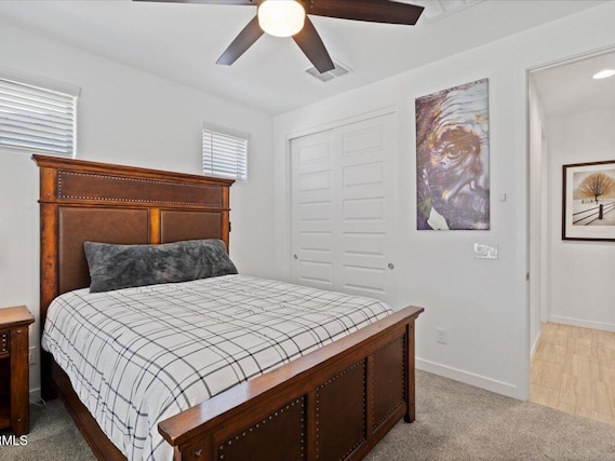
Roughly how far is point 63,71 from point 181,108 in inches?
40.3

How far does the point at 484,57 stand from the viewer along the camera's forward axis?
8.99 ft

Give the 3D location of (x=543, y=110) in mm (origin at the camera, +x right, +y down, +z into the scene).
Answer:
(2720, -1389, 4009)

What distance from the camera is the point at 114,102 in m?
2.89

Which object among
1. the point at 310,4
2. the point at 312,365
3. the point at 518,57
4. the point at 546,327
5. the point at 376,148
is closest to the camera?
the point at 312,365

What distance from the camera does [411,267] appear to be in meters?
3.17

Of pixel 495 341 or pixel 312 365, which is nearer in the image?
pixel 312 365

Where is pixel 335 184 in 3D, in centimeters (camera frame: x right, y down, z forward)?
(31, -52, 378)

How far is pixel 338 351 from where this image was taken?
151cm

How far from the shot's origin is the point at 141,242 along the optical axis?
2959 millimetres

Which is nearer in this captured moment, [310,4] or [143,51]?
[310,4]

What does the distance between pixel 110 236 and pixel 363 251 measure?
237cm

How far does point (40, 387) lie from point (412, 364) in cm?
270

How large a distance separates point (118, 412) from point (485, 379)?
2.64m

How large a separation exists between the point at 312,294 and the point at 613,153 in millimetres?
4055

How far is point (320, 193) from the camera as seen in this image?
3.92 meters

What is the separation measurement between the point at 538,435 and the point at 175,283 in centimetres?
269

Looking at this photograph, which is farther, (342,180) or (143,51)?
(342,180)

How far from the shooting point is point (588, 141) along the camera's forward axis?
416cm

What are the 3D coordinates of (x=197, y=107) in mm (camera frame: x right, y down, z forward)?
(-1174, -1308, 3536)

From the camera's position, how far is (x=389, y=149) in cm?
331

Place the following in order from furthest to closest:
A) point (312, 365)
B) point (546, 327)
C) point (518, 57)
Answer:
1. point (546, 327)
2. point (518, 57)
3. point (312, 365)

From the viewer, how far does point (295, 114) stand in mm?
4142
